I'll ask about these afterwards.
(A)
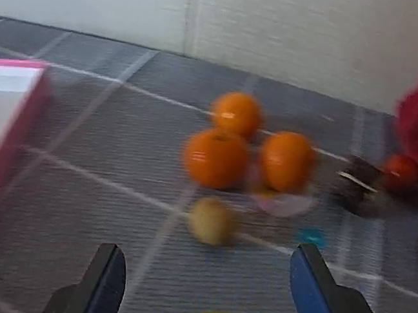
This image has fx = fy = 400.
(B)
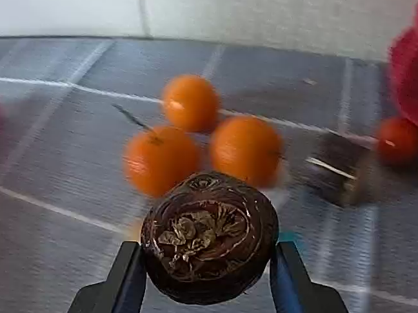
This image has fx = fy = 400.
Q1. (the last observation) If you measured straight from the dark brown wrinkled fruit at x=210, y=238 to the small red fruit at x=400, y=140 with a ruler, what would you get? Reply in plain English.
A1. Looks like 0.153 meters.

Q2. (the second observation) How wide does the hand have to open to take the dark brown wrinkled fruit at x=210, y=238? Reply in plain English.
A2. That'd be about 0.039 meters.

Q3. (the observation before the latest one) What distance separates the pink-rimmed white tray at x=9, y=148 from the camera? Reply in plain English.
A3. 0.242 meters, roughly.

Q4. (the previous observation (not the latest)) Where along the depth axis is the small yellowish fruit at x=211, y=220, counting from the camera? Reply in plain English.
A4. About 0.220 meters.

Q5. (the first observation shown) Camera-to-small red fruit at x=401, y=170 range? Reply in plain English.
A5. It's 0.271 meters away.

